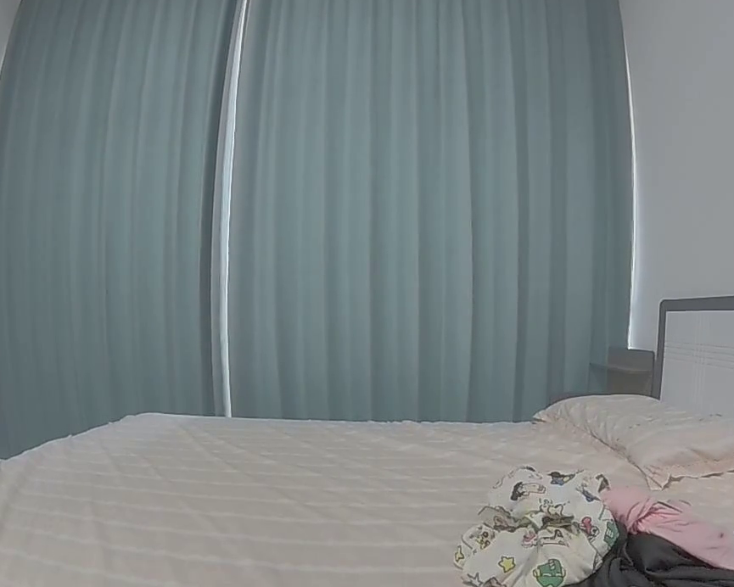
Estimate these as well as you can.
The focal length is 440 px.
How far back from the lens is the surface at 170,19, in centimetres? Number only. 204.8
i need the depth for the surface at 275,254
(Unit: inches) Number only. 75.5
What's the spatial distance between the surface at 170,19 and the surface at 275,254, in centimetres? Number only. 139.1
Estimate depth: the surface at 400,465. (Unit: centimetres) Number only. 100.6
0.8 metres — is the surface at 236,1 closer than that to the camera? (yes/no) No
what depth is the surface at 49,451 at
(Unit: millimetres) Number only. 1044
